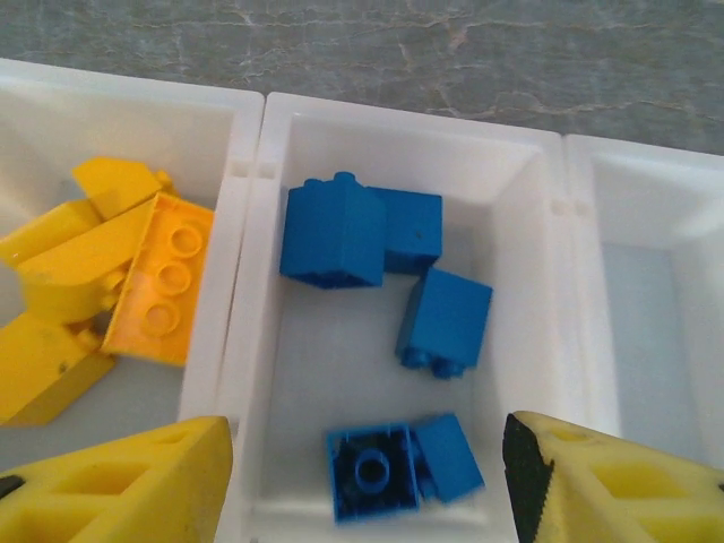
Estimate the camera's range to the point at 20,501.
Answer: 6.0 cm.
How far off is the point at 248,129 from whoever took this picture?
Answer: 16.5 cm.
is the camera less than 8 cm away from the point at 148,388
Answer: No.
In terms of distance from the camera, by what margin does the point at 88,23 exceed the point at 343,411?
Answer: 5.6 cm.
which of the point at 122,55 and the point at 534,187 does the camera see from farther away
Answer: The point at 122,55.
